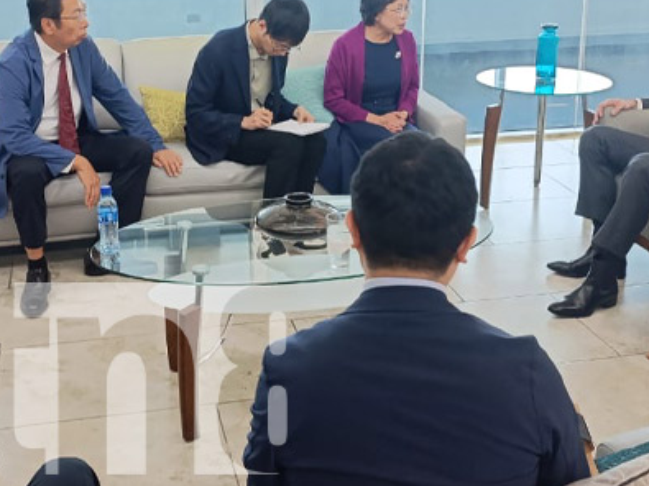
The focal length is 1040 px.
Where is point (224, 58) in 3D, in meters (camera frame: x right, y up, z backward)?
(-0.44, 0.80, -4.48)

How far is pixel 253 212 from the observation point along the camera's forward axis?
12.8 feet

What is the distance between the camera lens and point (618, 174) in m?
4.34

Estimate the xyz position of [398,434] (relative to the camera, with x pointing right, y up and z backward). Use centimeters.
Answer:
(11, -28, -153)

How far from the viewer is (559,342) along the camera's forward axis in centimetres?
379

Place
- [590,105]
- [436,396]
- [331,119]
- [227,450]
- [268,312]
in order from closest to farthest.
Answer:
[436,396]
[227,450]
[268,312]
[331,119]
[590,105]

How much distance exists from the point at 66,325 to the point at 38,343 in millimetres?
168

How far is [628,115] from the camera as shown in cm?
452

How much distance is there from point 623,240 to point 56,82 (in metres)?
2.35

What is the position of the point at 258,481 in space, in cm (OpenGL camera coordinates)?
(-11, -40, -177)

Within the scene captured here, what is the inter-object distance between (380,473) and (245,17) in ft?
15.4

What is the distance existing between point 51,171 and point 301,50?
4.74 ft

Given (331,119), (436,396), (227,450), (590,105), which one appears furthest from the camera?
(590,105)

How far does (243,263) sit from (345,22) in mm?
3702

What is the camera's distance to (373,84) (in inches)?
188

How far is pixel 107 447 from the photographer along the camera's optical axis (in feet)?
10.1

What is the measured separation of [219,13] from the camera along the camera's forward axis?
20.7 ft

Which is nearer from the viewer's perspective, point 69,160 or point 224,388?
point 224,388

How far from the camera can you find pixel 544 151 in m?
6.01

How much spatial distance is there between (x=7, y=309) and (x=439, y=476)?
9.31ft

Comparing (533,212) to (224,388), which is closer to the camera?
(224,388)

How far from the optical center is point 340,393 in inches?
61.1

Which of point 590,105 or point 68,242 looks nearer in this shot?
point 68,242
